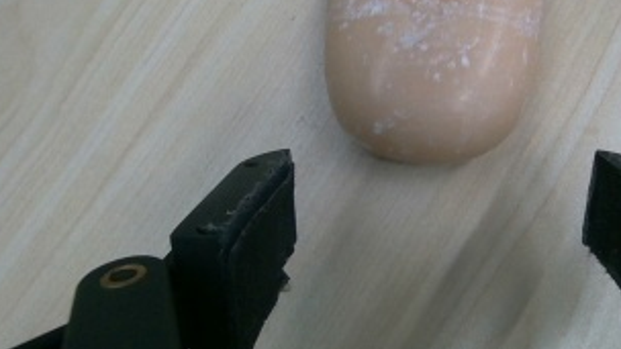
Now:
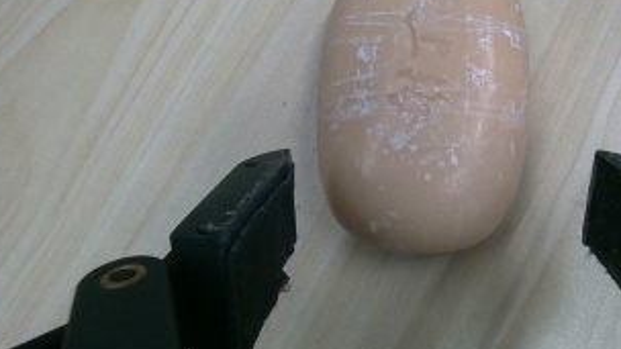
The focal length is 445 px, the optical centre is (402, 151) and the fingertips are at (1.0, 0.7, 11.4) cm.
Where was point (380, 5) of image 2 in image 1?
out of view
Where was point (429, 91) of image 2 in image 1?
out of view
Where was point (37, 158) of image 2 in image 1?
[40, 58]
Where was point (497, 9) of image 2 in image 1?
out of view
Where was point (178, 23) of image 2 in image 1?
out of view
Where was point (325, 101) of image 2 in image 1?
[336, 2]
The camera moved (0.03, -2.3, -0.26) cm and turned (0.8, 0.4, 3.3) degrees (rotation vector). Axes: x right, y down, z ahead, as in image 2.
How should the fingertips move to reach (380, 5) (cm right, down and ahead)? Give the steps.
Match in image 1: out of view, so can't triangulate
Estimated depth ≈ 12.0 cm
Right of the camera = (x - centre x) × depth / focal length = (380 - 402) × 12.0 / 445 = -0.6 cm
Down from the camera = (y - centre y) × depth / focal length = (5 - 151) × 12.0 / 445 = -3.9 cm
From the fingertips = (right, down, depth) - fingertips = (-0.6, -3.9, 12.0) - (1.0, 0.7, 11.4) = (-1.6, -4.6, 0.6) cm
Between the fingers? no
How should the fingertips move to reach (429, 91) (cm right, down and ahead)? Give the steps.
Match in image 1: out of view, so can't triangulate
Estimated depth ≈ 11.2 cm
Right of the camera = (x - centre x) × depth / focal length = (429 - 402) × 11.2 / 445 = 0.7 cm
Down from the camera = (y - centre y) × depth / focal length = (91 - 151) × 11.2 / 445 = -1.5 cm
From the fingertips = (right, down, depth) - fingertips = (0.7, -1.5, 11.2) - (1.0, 0.7, 11.4) = (-0.3, -2.2, -0.2) cm
Between the fingers? no
